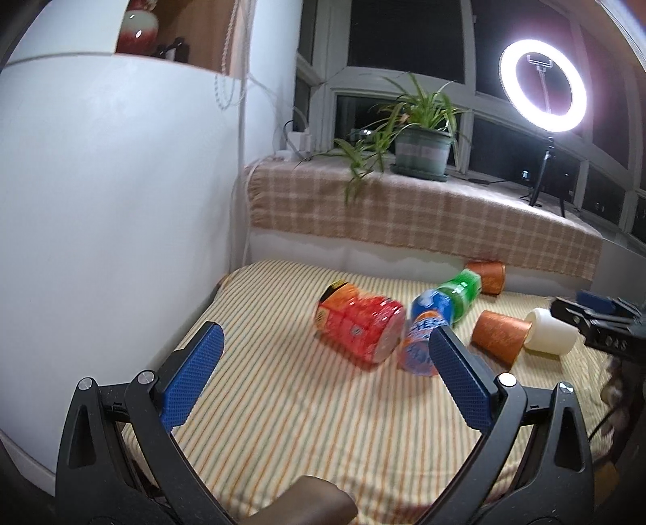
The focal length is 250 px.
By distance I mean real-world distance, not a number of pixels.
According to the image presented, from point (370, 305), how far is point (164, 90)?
0.41m

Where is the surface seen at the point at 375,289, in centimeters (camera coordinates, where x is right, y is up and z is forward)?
(9.7, -6.5, 46.2)

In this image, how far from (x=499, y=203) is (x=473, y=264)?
141mm

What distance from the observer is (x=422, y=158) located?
497 mm

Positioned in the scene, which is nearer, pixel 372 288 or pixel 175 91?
pixel 175 91

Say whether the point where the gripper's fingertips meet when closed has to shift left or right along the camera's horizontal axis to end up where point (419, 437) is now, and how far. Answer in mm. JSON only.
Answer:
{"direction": "right", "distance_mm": 100}

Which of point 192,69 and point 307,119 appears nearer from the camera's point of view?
point 192,69

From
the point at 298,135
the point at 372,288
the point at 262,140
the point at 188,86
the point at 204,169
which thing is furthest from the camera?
the point at 298,135

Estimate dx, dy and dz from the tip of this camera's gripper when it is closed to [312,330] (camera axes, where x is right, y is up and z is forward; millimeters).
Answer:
(-17, -75, 219)

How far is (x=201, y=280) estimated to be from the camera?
427mm

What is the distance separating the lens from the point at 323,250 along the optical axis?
21.06 inches

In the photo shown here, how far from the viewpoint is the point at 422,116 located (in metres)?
0.47

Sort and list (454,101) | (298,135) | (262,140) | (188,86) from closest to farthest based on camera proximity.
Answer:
(188,86) → (262,140) → (298,135) → (454,101)

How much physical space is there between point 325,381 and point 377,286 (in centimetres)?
24.4

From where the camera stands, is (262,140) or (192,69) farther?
(262,140)

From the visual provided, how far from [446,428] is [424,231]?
36.3cm

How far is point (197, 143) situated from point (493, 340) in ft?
1.81

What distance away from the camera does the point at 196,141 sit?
34.3cm

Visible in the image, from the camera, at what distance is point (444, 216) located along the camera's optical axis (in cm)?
44.4

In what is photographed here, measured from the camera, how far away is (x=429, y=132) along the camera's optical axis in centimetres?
46.1

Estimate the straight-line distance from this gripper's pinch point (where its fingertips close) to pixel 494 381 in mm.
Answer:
90

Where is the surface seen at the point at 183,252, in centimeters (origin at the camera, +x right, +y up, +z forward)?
(-23.5, 0.4, 37.0)

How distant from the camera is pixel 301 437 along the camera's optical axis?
0.655ft

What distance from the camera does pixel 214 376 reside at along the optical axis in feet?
0.84

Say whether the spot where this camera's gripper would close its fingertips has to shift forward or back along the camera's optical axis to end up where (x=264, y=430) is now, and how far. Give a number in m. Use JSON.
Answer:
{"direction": "forward", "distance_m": 0.072}

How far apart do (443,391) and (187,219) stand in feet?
1.49

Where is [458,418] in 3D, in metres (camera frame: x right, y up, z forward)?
(0.156, -0.190, 0.210)
